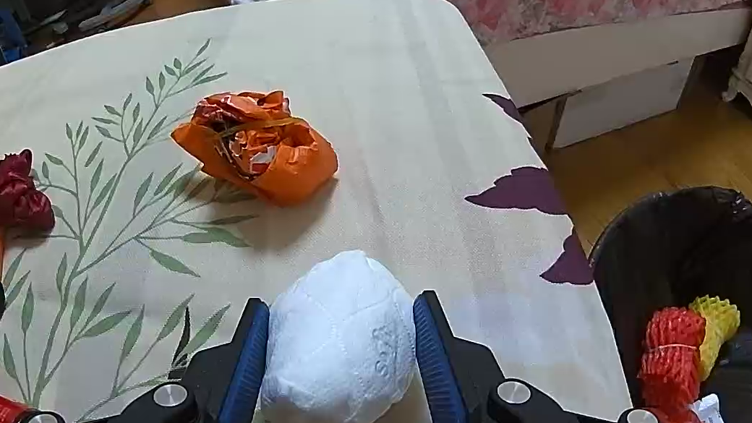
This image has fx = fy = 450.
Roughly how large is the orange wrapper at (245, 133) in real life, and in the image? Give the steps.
True span ≈ 5.5 cm
Endpoints: (209, 97), (308, 198)
Apparent span = √((308 - 209)² + (198 - 97)²) = 141 px
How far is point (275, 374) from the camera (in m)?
0.096
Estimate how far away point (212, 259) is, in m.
0.162
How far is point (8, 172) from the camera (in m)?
0.178
